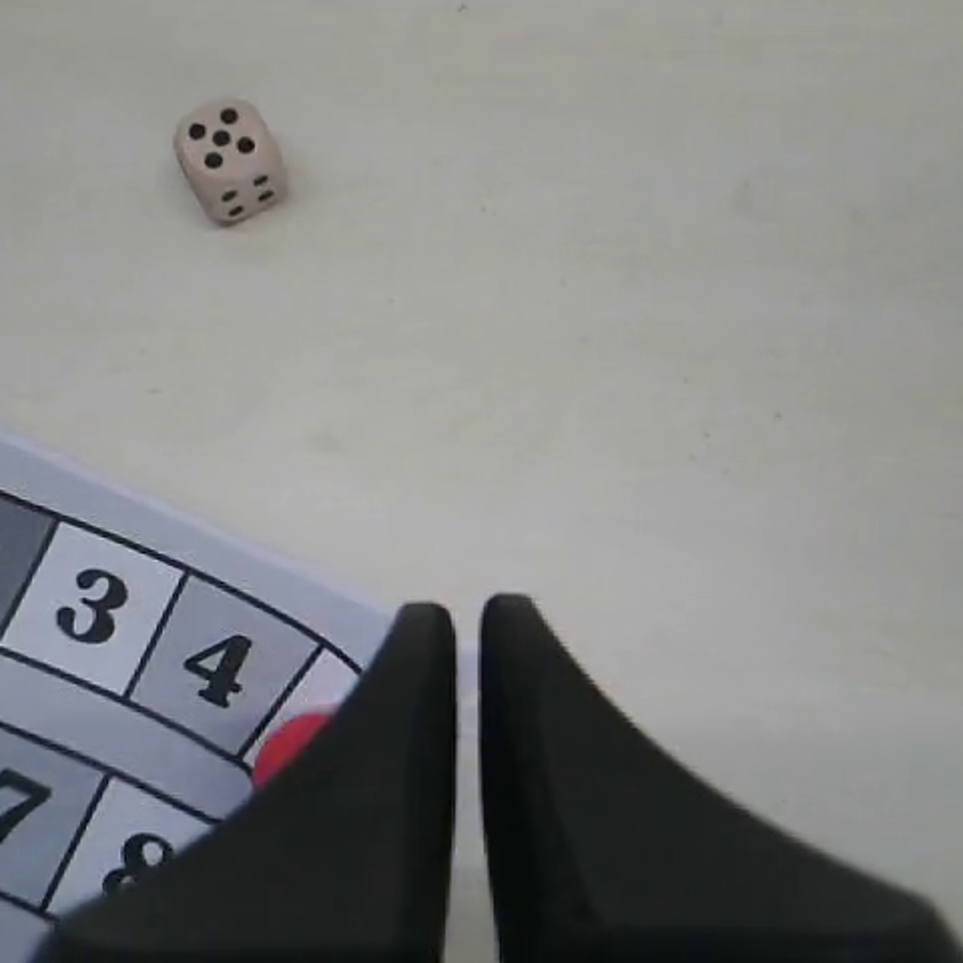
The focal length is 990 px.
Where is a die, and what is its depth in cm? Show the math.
Pixel: (225, 149)
Edge pixels: (202, 107), (259, 211)
Apparent size = √((259 - 202)² + (211 - 107)²) = 119 px
True size ≈ 3.8 cm
Distance = focal length × true size / apparent size = 990 × 3.8 / 119 = 31.6 cm
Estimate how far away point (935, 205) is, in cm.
36.2
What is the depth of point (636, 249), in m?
0.354
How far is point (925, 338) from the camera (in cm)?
35.4
